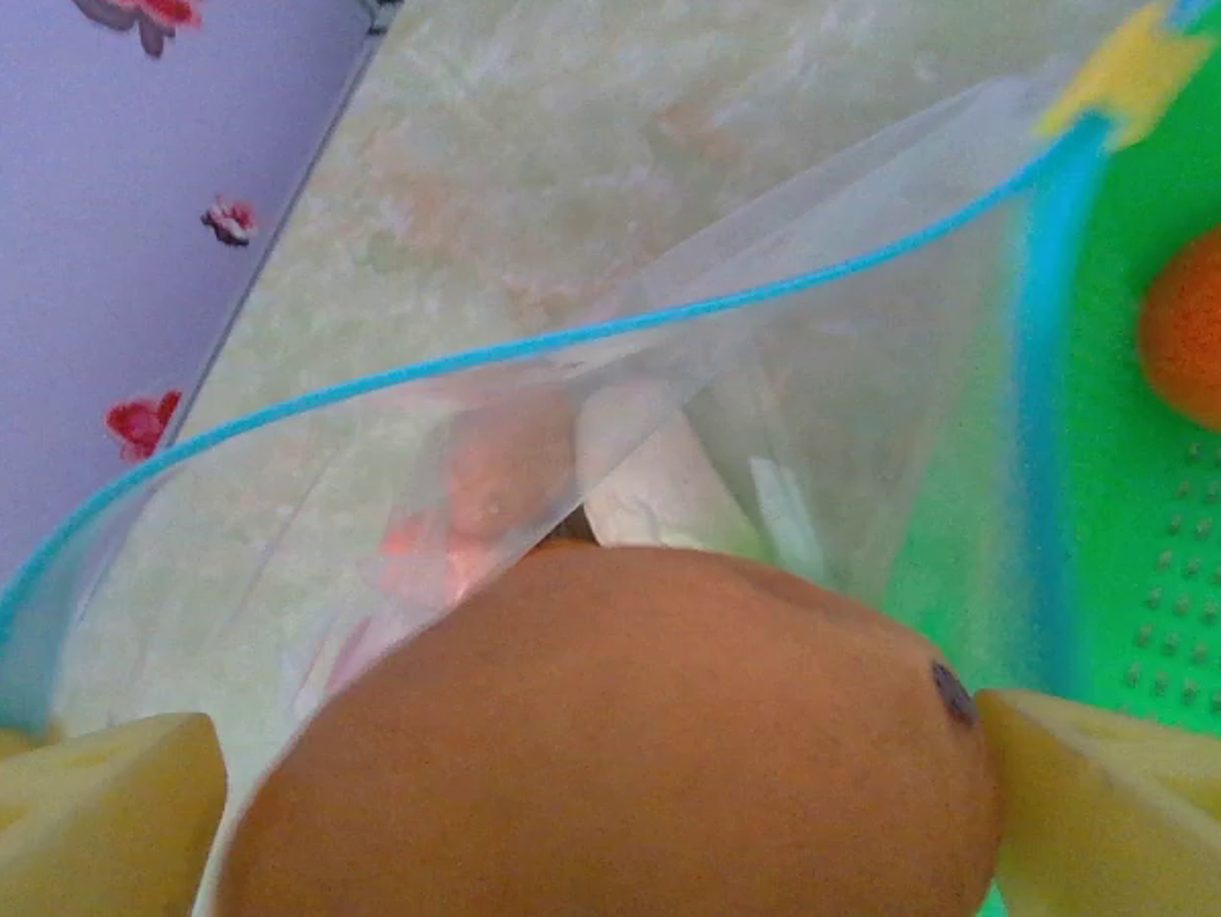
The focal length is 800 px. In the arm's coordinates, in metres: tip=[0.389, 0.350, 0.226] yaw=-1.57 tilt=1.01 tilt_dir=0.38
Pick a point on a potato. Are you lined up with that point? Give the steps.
Potato: pixel (609, 713)
Where the gripper would land if lowered vertically: (588, 739)
Offset right in the picture ~ 0.008 m
Offset up in the picture ~ 0.001 m
Picture right, in the arm's axes = (cos(yaw), sin(yaw)) = (cos(-1.57), sin(-1.57)) = (0.001, -1.000)
Picture up, in the arm's axes = (-sin(yaw), cos(yaw)) = (1.000, 0.001)
Move = offset right * picture right + offset up * picture up = 0.008 * (0.001, -1.000) + 0.001 * (1.000, 0.001) = (0.001, -0.008) m
New position = tip + move = (0.389, 0.350) + (0.001, -0.008) = (0.390, 0.342) m
Length of the move = sqrt(0.001**2 + (-0.008)**2) = 0.008 m
Lined up (within 0.02 m)? 0.008 < 0.02, so yes
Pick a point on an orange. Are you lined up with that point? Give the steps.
Orange: pixel (1185, 325)
Where the gripper would land if lowered vertically: (588, 739)
Offset right in the picture ~ 0.099 m
Offset up in the picture ~ 0.109 m
Picture right, in the arm's axes = (cos(yaw), sin(yaw)) = (cos(-1.57), sin(-1.57)) = (0.001, -1.000)
Picture up, in the arm's axes = (-sin(yaw), cos(yaw)) = (1.000, 0.001)
Move = offset right * picture right + offset up * picture up = 0.099 * (0.001, -1.000) + 0.109 * (1.000, 0.001) = (0.109, -0.099) m
New position = tip + move = (0.389, 0.350) + (0.109, -0.099) = (0.498, 0.251) m
Length of the move = sqrt(0.109**2 + (-0.099)**2) = 0.147 m
Lined up (within 0.02 m)? 0.147 >= 0.02, so no
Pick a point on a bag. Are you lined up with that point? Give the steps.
Bag: pixel (425, 489)
Where the gripper would land if lowered vertically: (588, 739)
Offset right in the picture ~ -0.209 m
Offset up in the picture ~ 0.148 m
Picture right, in the arm's axes = (cos(yaw), sin(yaw)) = (cos(-1.57), sin(-1.57)) = (0.001, -1.000)
Picture up, in the arm's axes = (-sin(yaw), cos(yaw)) = (1.000, 0.001)
Move = offset right * picture right + offset up * picture up = -0.209 * (0.001, -1.000) + 0.148 * (1.000, 0.001) = (0.148, 0.209) m
New position = tip + move = (0.389, 0.350) + (0.148, 0.209) = (0.537, 0.559) m
Length of the move = sqrt(0.148**2 + 0.209**2) = 0.256 m
Lined up (within 0.02 m)? 0.256 >= 0.02, so no
